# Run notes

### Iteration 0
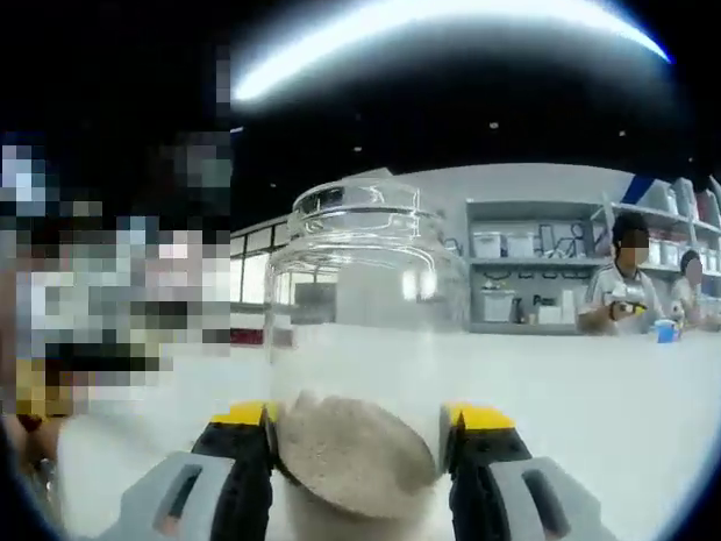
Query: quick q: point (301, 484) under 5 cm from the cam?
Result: nope
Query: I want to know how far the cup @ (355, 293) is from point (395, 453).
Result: 5.9 cm
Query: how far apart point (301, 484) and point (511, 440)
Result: 8.5 cm
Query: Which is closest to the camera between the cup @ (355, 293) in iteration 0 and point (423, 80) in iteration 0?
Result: the cup @ (355, 293) in iteration 0

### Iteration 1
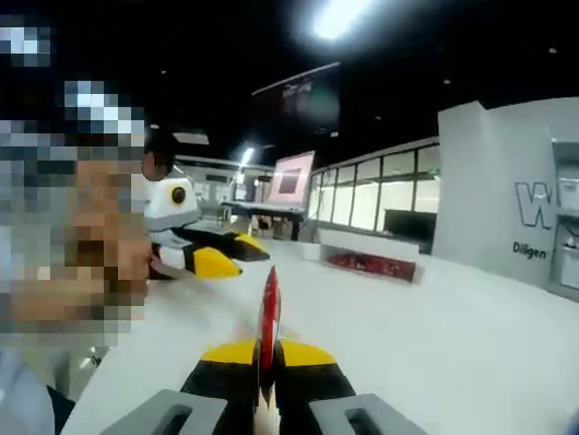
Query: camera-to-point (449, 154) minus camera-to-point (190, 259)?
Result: 206.5 cm
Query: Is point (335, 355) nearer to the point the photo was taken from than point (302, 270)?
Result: yep
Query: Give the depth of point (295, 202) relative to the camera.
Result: 95.6 cm
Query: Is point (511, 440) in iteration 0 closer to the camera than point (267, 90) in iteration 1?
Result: yep

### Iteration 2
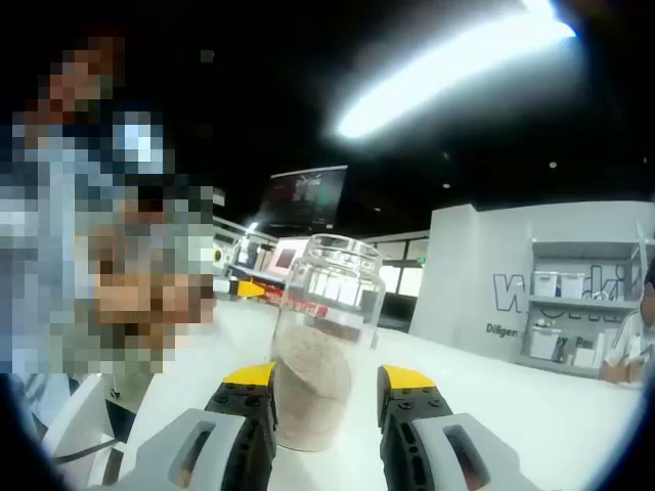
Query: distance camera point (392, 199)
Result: 336.1 cm
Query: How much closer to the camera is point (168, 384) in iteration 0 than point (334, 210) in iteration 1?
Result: 488.5 cm
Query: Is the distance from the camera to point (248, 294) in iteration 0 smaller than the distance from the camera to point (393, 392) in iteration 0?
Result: nope
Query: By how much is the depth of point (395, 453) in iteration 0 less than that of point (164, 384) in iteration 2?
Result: 7.1 cm
